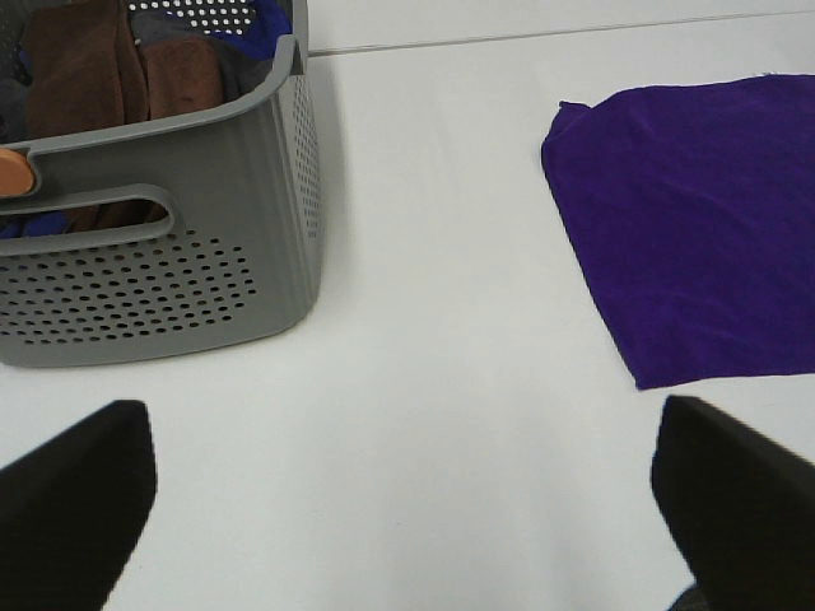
**Question:** distance left right from fingers to the grey basket @ (191, 253)?
[1] right: 11.8 centimeters
[2] left: 11.8 centimeters
**Answer:** [2]

**Question:** Report the distance the grey basket @ (191, 253) lies ahead of the fingertips along the gripper's heading.
[1] 13.4 centimeters
[2] 24.0 centimeters
**Answer:** [2]

